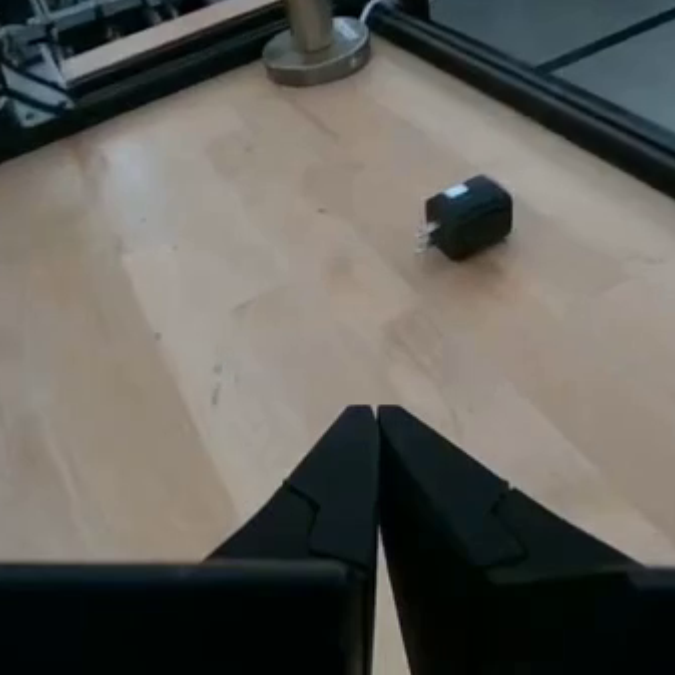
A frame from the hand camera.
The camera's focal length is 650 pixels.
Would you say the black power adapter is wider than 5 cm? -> No.
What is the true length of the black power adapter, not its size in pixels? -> Approximately 5.6 cm.
